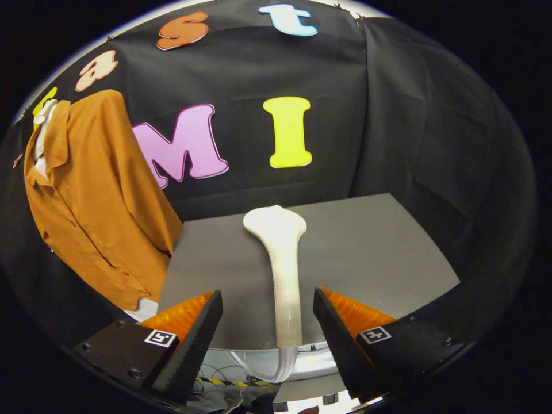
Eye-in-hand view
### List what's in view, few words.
Orange shirt, colored letters, white wand-like tool, gray surface, black curtain, gripper fingers

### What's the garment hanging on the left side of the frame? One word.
Shirt

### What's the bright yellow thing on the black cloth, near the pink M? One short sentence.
It's a yellow letter I.

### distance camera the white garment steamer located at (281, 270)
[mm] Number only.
241

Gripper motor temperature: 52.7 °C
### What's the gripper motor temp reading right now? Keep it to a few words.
52.7 °C

